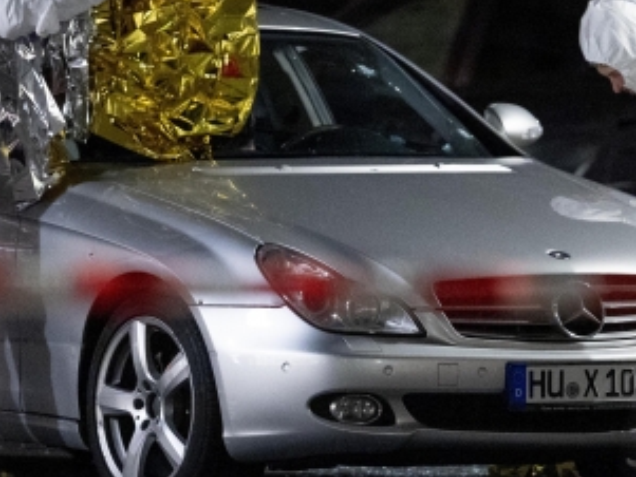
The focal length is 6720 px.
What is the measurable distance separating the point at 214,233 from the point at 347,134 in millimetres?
2423

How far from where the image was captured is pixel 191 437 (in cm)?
1813

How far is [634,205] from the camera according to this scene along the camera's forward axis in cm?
1966

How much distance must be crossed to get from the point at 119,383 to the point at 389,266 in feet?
3.97

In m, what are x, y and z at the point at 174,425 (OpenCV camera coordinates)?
(-0.39, 0.51, 18.44)

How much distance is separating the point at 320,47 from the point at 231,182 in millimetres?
2125

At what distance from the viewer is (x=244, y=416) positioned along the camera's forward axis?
58.7ft

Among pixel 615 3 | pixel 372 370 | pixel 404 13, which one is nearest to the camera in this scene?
pixel 372 370

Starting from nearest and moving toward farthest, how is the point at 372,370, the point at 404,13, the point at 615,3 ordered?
1. the point at 372,370
2. the point at 615,3
3. the point at 404,13

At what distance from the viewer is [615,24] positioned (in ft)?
68.5

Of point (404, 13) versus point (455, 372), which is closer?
point (455, 372)

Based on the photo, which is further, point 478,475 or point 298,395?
point 478,475

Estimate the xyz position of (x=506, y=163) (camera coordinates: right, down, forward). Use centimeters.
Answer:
(57, -23, 2052)

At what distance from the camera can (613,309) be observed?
18187mm

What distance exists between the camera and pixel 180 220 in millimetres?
18407

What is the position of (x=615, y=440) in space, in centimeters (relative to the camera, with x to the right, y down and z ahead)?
(81, 55, 1820)

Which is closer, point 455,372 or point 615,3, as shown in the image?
point 455,372

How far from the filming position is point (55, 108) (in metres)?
19.3

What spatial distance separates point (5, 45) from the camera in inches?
752

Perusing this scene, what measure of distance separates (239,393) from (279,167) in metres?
2.01

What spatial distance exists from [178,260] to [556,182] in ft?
6.97

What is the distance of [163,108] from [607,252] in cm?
203

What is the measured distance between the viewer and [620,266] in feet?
60.0
